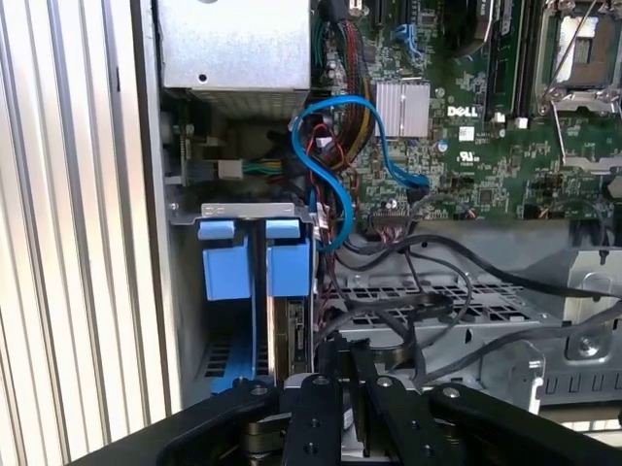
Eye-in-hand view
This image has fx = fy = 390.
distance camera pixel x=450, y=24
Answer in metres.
It's about 0.278 m away.
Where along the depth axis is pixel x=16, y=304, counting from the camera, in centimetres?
That's 32.8 cm.
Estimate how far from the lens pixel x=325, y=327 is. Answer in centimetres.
Roughly 26.5 cm.
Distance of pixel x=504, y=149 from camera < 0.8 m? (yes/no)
Yes.
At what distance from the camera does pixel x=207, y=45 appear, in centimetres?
Maybe 15.9 cm.
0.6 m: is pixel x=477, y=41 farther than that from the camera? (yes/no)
No.
